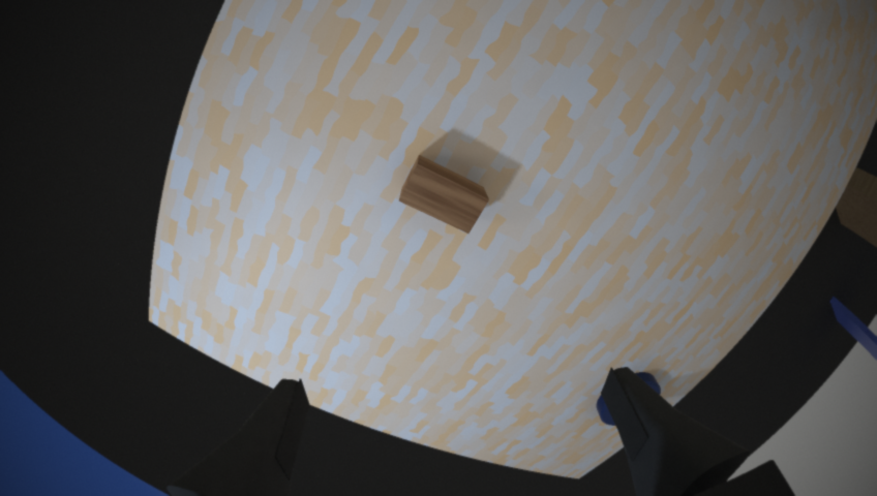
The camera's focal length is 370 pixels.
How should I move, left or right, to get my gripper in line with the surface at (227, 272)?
Left
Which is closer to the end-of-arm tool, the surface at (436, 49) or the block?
The block
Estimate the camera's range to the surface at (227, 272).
32.2 cm
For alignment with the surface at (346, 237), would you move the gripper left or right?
Left
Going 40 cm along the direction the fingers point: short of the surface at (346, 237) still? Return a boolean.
False
